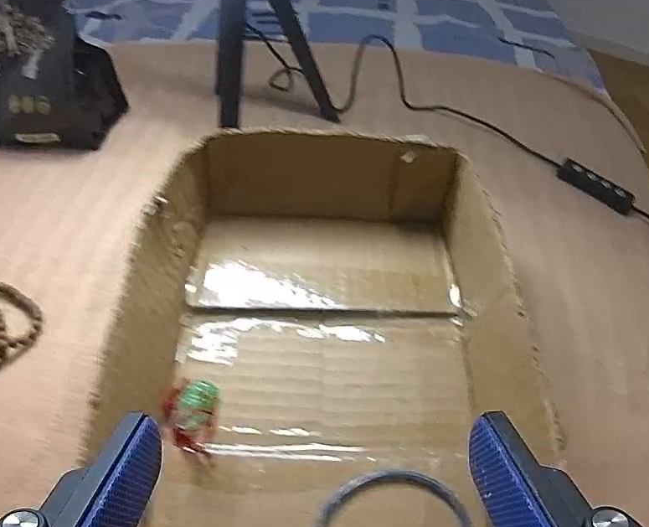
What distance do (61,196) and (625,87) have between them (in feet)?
4.982

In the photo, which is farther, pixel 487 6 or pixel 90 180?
pixel 487 6

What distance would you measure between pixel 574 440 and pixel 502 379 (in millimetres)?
66

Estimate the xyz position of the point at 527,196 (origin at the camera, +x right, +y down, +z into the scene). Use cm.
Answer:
(15.6, -5.2, 37.5)

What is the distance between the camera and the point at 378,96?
46.5 cm

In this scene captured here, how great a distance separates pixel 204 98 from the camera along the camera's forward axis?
45.5 centimetres

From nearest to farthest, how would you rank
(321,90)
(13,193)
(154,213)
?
(154,213) → (13,193) → (321,90)

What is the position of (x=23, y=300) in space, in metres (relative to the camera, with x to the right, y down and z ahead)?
(-0.190, 0.022, 0.285)

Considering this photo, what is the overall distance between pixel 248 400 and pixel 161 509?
0.070 metres

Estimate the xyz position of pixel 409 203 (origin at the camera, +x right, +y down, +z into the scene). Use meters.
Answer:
(0.054, -0.039, 0.325)

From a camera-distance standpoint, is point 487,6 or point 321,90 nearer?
point 321,90

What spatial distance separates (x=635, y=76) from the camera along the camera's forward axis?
1.363 meters

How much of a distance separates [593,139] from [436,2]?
396 mm

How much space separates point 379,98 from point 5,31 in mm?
341

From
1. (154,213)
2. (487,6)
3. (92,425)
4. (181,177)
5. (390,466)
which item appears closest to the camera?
(92,425)

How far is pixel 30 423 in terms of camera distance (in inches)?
9.16

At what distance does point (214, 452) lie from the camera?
0.738ft

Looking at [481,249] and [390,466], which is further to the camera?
[481,249]

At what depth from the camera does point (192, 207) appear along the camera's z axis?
0.302m

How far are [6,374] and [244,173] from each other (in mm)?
189

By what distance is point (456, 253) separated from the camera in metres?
0.300

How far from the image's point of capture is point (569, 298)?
30.7 centimetres

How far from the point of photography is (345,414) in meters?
0.243
